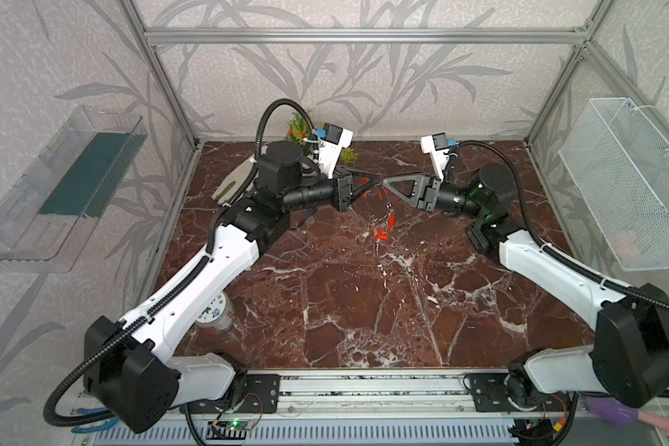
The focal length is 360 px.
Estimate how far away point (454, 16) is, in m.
0.96
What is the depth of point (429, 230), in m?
1.01
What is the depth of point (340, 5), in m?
0.93
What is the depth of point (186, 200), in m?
1.09
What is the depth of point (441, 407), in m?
0.74
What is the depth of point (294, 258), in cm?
95.5
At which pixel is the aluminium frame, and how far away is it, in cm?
(584, 38), 96.7 cm
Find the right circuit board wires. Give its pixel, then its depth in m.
(557, 416), 0.723 m
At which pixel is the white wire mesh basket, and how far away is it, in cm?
(653, 208), 64.1 cm
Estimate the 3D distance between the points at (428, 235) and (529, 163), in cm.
47.4
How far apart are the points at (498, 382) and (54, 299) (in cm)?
92.4
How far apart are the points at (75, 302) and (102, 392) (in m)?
0.43
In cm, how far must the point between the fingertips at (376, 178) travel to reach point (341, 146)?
10.5
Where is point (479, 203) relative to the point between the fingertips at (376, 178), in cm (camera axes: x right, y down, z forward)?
17.9, 4.3, -4.7
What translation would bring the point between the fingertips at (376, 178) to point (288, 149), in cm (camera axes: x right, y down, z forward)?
-14.7, -4.9, -11.8
